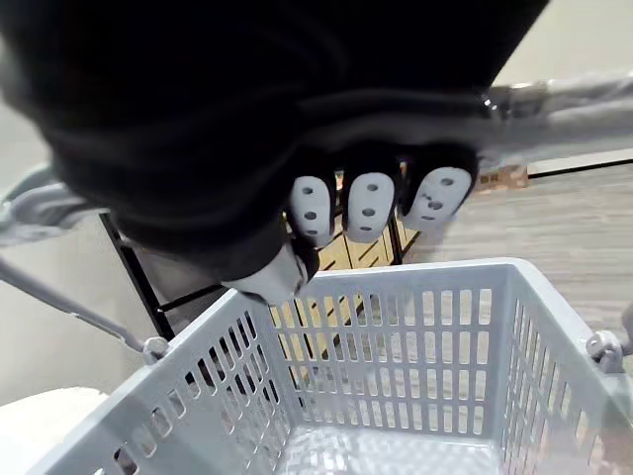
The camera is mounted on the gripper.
Check whether the distance from the camera to pixel x=412, y=430 exceeds 16 centimeters. Write 1 for yes and 0 for no. Answer: 1
Estimate the distance from the camera to pixel x=264, y=319. Report lengths in cm. Number only. Answer: 29.5
Which one's nearer, pixel x=434, y=175 or pixel x=285, y=450? Answer: pixel x=434, y=175
Pixel x=412, y=430 from pixel x=524, y=104, distance (cm)? Number only. Answer: 32.2
